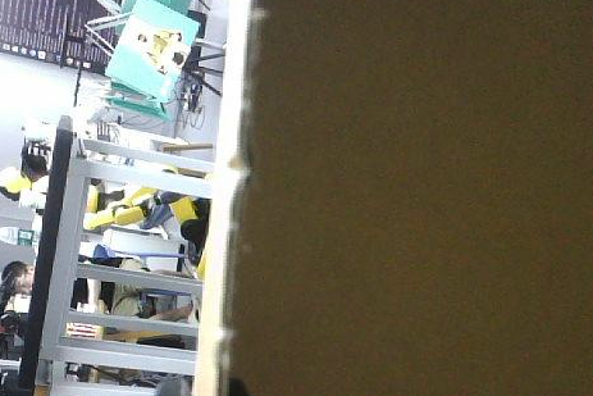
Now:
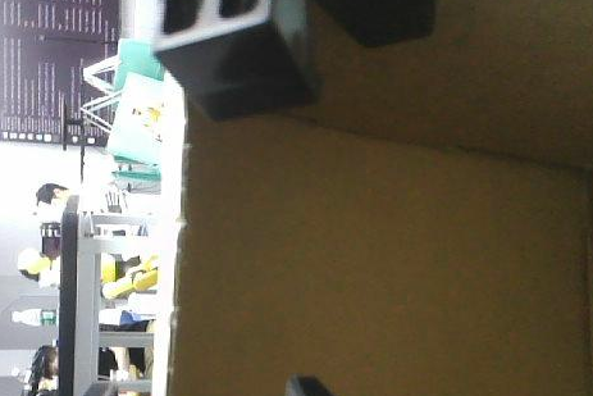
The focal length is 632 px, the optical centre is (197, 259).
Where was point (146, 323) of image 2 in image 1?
[120, 260]
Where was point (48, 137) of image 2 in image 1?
[42, 54]
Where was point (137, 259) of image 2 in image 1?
[121, 193]
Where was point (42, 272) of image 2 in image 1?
[23, 191]
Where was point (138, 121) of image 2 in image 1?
[143, 48]
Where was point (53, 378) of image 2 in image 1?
[20, 299]
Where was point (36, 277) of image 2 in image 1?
[15, 196]
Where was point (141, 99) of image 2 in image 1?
[149, 25]
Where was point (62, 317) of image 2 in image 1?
[42, 239]
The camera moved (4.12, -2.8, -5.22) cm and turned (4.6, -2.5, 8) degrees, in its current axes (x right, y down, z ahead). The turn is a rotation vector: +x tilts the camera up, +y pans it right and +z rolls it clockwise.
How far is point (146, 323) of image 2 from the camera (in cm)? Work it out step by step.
In image 1: (120, 260)
Lens distortion: small
Without the rotation = (120, 260) rotated by (-4.6, 2.5, -8) degrees = (152, 319)
Shift in x = 152 - 146 = 6 px, too small to triangulate
Estimated depth ≈ 358.0 cm
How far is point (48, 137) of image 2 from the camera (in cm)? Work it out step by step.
In image 1: (42, 54)
Lens distortion: small
Without the rotation = (42, 54) rotated by (-4.6, 2.5, -8) degrees = (51, 131)
Shift in y = 131 - 137 = -6 px, too small to triangulate
Estimated depth ≈ 490.3 cm
